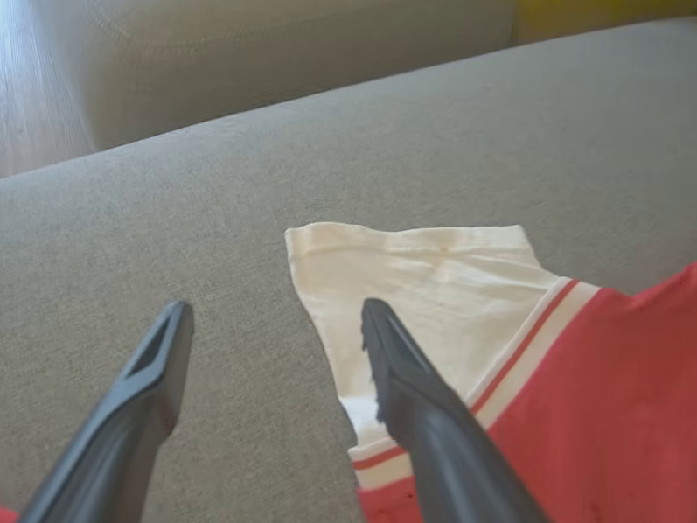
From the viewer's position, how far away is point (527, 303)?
244mm

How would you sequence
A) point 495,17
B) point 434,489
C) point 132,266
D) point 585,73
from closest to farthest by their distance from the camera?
point 434,489 < point 132,266 < point 585,73 < point 495,17

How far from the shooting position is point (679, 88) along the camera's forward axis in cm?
41.1

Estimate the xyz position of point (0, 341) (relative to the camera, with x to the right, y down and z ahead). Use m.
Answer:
(-0.166, 0.038, 0.178)

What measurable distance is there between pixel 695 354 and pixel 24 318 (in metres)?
0.345

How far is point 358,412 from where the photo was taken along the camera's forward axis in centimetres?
19.1

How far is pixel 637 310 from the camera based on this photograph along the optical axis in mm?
247

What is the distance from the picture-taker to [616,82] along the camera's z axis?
0.398 m

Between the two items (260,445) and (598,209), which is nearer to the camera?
(260,445)

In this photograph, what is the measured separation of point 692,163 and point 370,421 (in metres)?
0.319

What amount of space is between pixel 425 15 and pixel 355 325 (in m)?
0.467

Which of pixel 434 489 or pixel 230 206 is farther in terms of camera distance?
pixel 230 206

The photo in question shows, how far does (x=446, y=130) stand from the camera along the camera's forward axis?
31.8cm

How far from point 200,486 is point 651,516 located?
198mm

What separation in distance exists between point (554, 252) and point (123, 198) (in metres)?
0.255

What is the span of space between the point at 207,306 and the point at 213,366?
0.106 feet

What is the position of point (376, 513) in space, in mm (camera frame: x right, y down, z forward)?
(11, 101, 171)

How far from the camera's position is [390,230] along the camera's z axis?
0.255 meters

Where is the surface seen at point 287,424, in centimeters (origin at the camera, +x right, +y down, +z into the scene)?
(-2.7, 7.2, 18.5)

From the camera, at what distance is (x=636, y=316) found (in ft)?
0.805

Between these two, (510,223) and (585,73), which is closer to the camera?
(510,223)

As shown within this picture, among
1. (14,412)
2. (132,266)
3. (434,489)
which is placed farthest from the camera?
(132,266)

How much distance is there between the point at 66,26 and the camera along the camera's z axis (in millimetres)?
427
